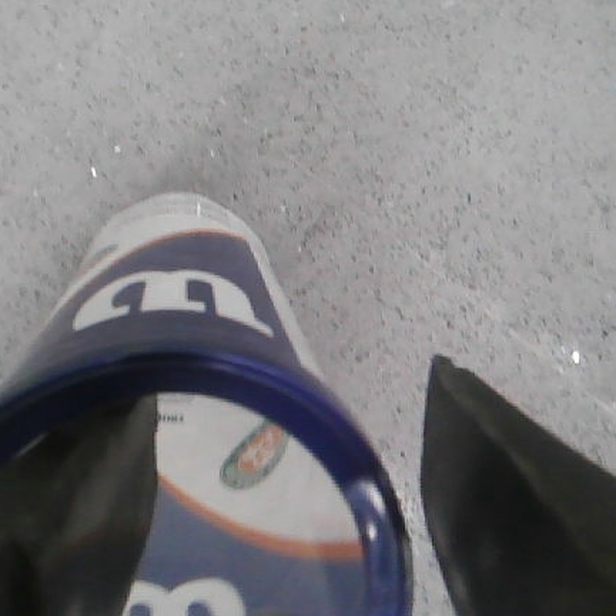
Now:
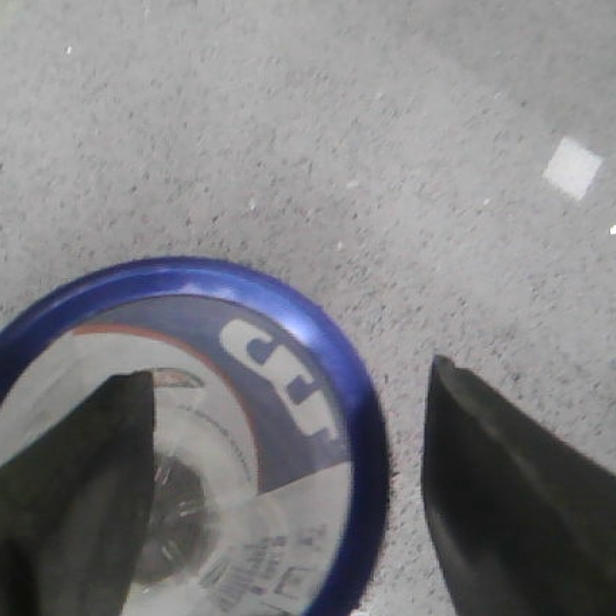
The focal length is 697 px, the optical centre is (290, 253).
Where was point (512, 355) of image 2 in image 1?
[601, 187]
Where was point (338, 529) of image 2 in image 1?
moved
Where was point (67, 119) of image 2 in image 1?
out of view
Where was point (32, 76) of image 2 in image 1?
out of view
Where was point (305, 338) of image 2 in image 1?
moved
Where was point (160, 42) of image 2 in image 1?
out of view
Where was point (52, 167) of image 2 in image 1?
out of view
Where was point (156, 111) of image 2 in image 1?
out of view
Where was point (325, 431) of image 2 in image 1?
moved
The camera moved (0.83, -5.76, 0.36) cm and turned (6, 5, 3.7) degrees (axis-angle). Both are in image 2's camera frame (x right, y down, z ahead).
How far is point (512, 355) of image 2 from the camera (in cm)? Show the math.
In image 1: (601, 187)
Lens distortion: small
Corrected for the turn = (601, 187) rotated by (-6, -5, -3.7) degrees = (527, 244)
Parallax in y = 244 - 355 = -111 px
Pixels from centre = 244 - 253 = -9 px
Depth = (focal length · move down - pixels from centre · move ahead) / parallax = (697 · (-5.76) - (-9) · 0.36) / (-111) = (-4014.72 - (-3.24)) / (-111) = -4011.48 / (-111) = 36.1 cm
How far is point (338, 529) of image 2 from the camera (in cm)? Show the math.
In image 1: it moved, so can't triangulate
Estimated depth ≈ 12.4 cm
